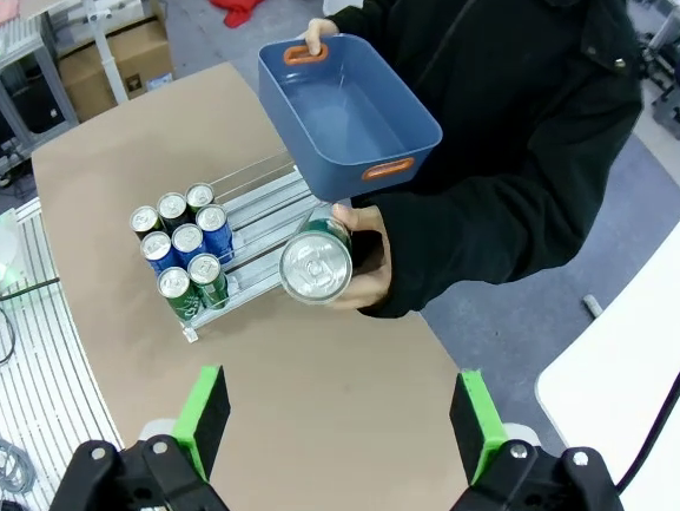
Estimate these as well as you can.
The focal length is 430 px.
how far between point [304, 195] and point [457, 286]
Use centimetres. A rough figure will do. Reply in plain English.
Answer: It comes to 114 cm.
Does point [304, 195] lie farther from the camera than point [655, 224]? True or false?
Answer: false
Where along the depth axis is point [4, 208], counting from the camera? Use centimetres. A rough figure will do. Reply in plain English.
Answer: About 170 cm.
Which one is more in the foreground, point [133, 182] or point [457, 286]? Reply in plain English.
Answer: Closer: point [133, 182]
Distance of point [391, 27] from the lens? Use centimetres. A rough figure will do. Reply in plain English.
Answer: Around 70 cm.
